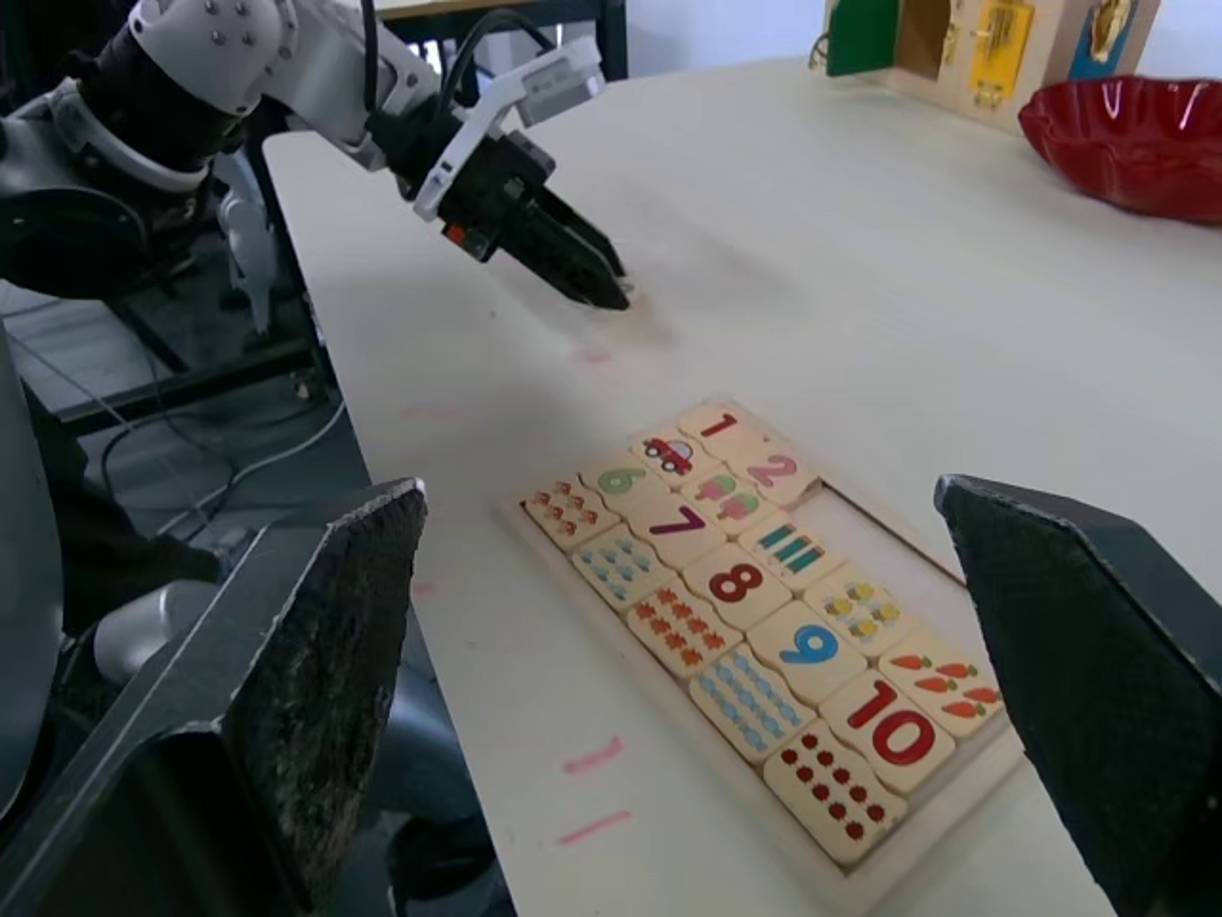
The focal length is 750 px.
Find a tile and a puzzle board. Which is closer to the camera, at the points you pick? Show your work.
Tile: pixel (816, 774), depth ≈ 22.8 cm
Puzzle board: pixel (808, 648), depth ≈ 26.1 cm
Compare the depths: 22.8 < 26.1
Answer: tile
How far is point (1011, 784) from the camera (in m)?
0.225
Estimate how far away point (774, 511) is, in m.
0.312
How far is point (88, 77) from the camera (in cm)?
34.3
